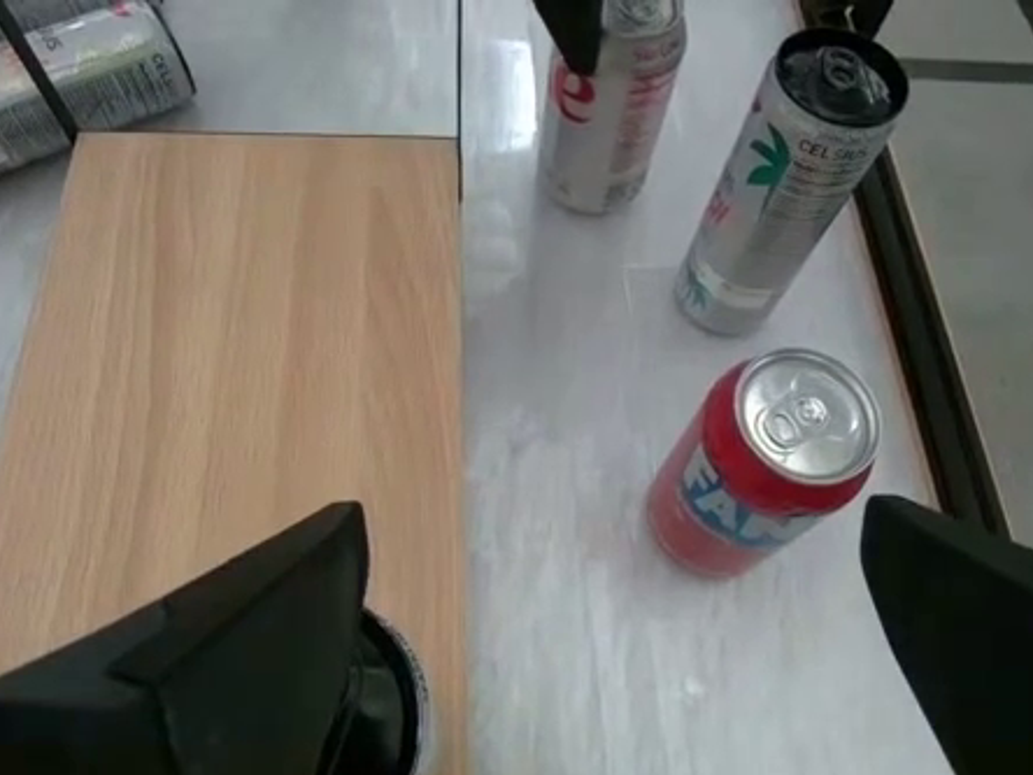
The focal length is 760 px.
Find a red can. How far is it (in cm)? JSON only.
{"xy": [768, 461], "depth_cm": 26.3}
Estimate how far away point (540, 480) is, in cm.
38.1
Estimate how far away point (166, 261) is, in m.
0.36
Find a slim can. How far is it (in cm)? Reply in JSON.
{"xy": [831, 94], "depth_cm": 29.6}
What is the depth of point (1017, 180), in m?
1.69
